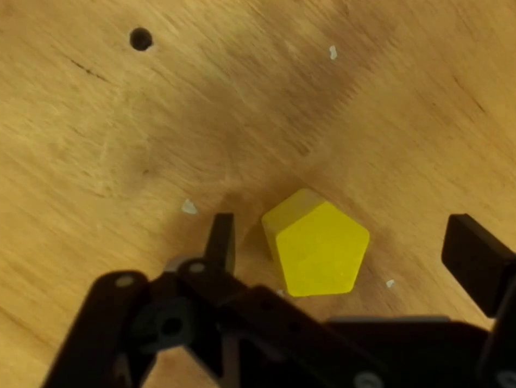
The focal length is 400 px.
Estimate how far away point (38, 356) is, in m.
0.185
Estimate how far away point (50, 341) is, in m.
0.184
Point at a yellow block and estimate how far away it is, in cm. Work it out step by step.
Pixel: (317, 238)
Opposite edges: (276, 261), (360, 225)
Span in pixels = √((360 - 276)² + (261 - 225)²) = 91 px
Actual span ≈ 3.5 cm
Distance = focal length × actual span / span in pixels = 400 × 3.5 / 91 = 15.4 cm
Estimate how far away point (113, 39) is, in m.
0.171
